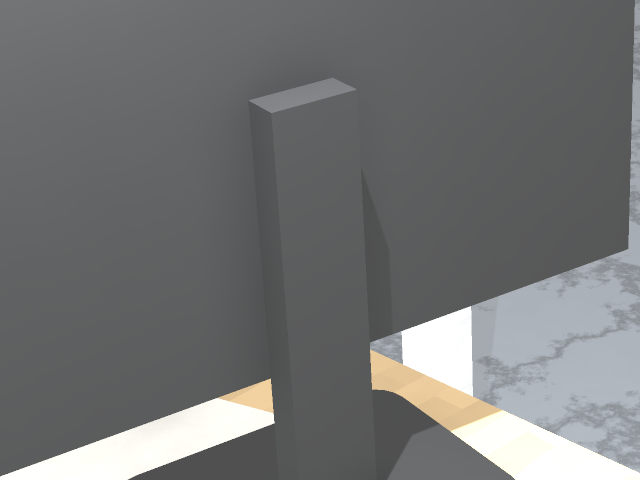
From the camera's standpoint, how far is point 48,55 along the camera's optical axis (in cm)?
83.2

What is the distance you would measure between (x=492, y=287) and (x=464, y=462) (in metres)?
0.11

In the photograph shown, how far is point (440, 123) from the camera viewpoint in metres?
0.98

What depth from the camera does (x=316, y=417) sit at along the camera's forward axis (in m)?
0.98

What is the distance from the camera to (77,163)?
2.829ft

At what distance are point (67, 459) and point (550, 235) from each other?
35.4 cm

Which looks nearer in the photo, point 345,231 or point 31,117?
point 31,117

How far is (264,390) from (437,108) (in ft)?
0.95

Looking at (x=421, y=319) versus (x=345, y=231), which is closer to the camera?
(x=345, y=231)

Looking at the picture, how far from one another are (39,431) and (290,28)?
261 mm

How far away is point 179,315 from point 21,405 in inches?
4.01

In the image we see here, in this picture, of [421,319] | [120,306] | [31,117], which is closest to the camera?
[31,117]

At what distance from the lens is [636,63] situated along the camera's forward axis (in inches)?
165.99

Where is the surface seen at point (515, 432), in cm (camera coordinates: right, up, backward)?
(13.1, -12.9, -110.4)

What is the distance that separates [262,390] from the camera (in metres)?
1.17

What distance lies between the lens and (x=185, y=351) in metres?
0.94

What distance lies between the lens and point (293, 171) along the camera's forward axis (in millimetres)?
906

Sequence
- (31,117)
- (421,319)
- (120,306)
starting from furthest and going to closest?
(421,319)
(120,306)
(31,117)

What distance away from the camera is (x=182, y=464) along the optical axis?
107.2 centimetres

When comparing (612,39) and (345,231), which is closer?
(345,231)

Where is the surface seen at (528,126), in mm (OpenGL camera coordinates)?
(130, 71, -1024)

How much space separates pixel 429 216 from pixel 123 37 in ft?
0.81

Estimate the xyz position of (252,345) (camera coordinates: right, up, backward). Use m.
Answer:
(-0.040, -0.062, -0.966)
